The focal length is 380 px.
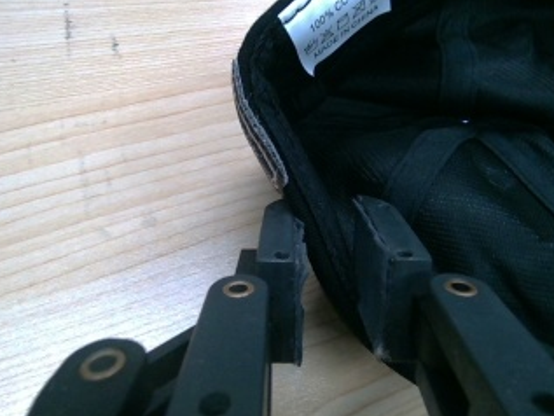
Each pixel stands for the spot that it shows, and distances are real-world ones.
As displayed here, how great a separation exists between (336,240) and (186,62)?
5.27 inches

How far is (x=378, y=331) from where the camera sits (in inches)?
3.14

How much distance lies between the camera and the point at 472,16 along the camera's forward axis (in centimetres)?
14.1

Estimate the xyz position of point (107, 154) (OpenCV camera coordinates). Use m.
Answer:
(-0.069, -0.022, 0.155)

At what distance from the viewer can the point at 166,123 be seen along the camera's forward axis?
0.544 feet

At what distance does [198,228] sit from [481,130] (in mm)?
113

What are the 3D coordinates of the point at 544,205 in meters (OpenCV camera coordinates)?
(0.083, -0.001, 0.114)

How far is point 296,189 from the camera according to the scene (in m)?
0.10

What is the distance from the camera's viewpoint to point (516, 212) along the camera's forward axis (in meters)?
0.11

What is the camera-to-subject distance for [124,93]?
0.17 metres

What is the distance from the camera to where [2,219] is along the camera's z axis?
0.14 metres

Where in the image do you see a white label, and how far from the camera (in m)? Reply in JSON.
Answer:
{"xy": [332, 18], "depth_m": 0.097}

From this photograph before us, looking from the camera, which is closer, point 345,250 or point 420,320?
point 420,320

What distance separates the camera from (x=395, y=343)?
0.256ft

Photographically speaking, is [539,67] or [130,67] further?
[130,67]

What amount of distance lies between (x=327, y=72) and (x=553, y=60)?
0.10m

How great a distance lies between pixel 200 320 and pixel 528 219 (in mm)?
99

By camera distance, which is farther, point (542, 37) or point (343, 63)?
point (542, 37)
